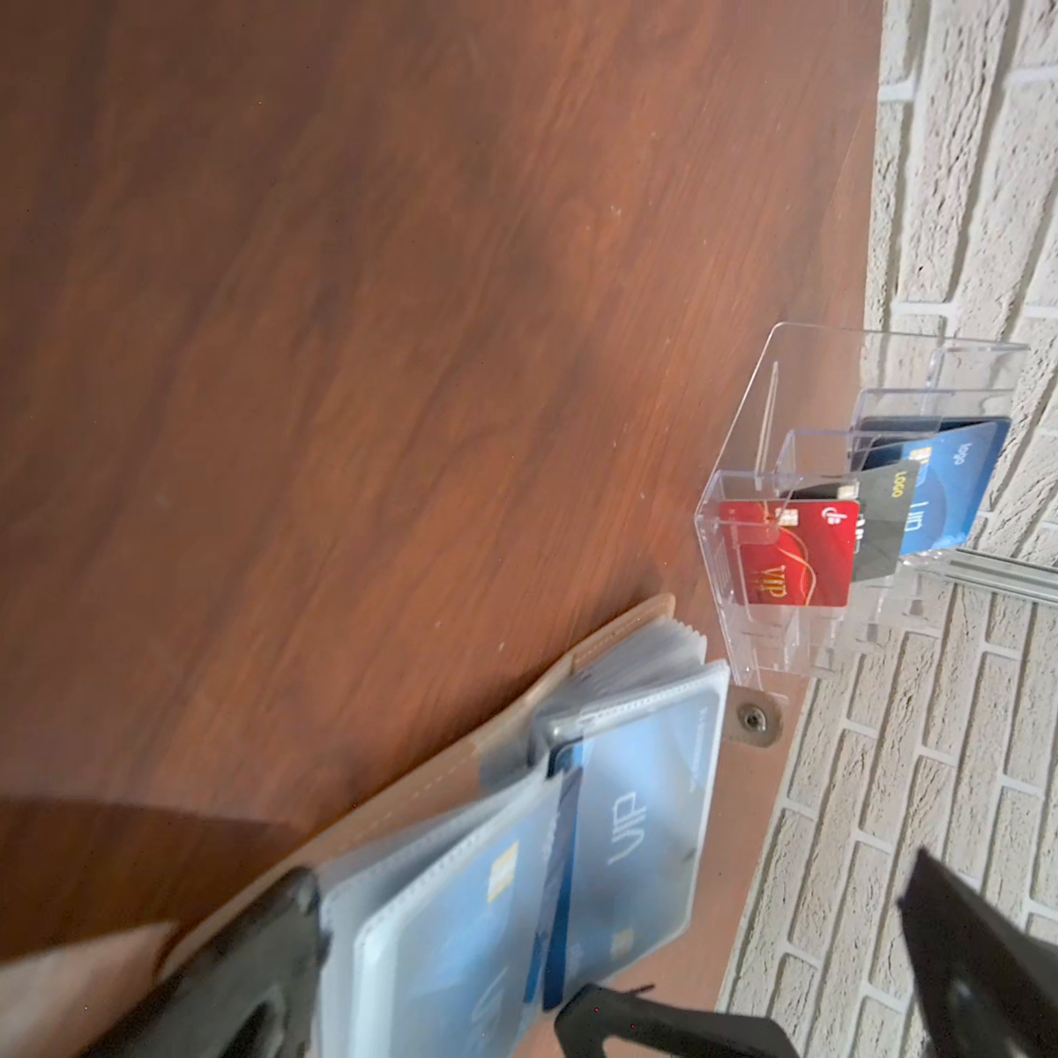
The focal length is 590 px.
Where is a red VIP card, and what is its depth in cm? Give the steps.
Pixel: (798, 538)
Edges: (739, 553), (854, 553)
Apparent span = 854 - 739 = 115 px
Physical span ≈ 4.9 cm
Depth = focal length * physical span / apparent span = 590 * 4.9 / 115 = 25.1 cm
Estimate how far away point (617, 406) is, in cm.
15.8
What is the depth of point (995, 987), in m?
0.07
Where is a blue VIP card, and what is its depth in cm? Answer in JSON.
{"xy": [957, 457], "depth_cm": 24.4}
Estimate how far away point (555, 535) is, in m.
0.14
